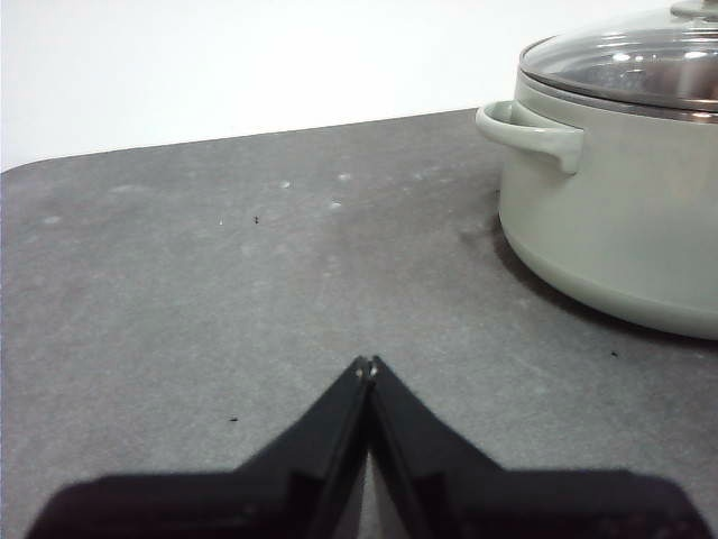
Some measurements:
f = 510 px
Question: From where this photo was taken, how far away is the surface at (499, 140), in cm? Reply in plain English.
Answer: The distance from the camera to the surface at (499, 140) is 28.4 cm.

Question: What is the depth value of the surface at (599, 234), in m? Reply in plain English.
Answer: The distance from the camera to the surface at (599, 234) is 0.282 m.

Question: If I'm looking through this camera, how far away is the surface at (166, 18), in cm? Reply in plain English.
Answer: The surface at (166, 18) is at a depth of 62.7 cm.

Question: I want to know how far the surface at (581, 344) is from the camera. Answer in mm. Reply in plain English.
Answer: The surface at (581, 344) appears at a camera distance of 306 mm.

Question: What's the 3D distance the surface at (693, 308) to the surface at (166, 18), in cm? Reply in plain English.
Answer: Straight-line distance, the surface at (693, 308) to the surface at (166, 18): 64.0 cm.

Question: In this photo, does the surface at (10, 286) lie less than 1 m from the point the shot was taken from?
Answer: yes

